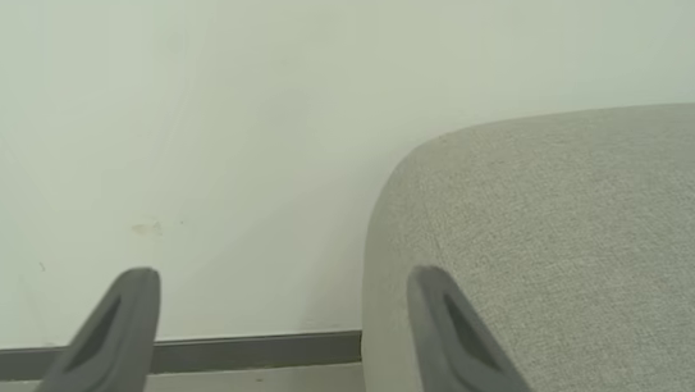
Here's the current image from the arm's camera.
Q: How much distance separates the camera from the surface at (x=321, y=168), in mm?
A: around 647 millimeters
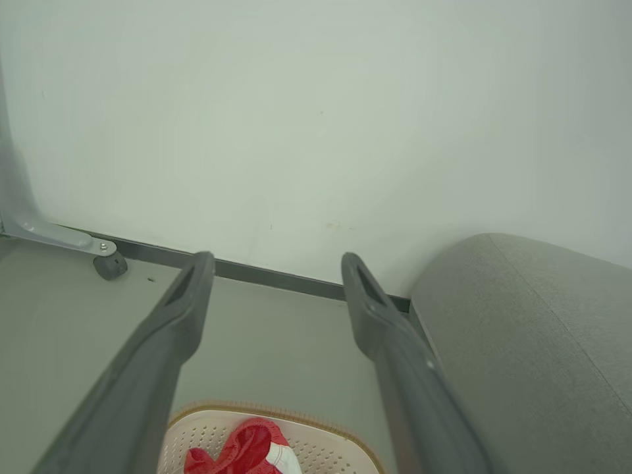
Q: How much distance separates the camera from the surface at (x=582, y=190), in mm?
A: around 735 millimeters
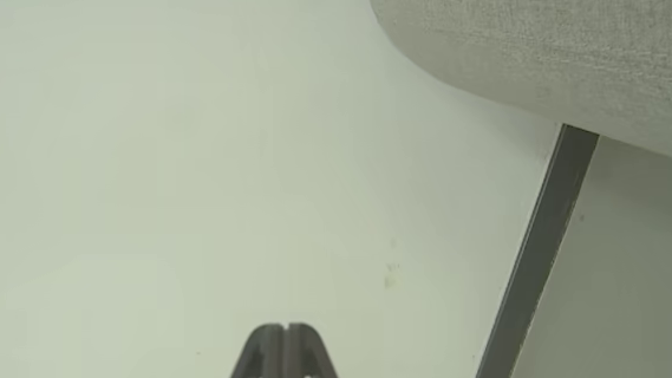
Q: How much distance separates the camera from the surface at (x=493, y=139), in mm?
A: around 678 millimeters
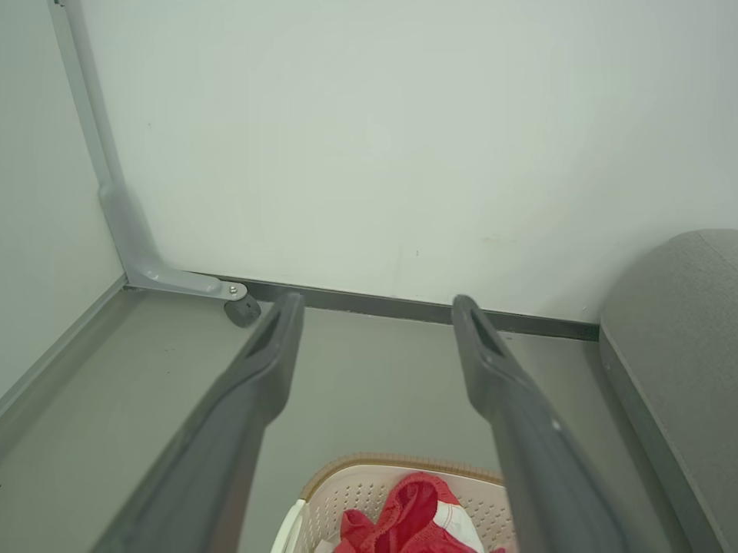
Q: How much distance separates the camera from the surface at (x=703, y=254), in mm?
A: around 530 millimeters
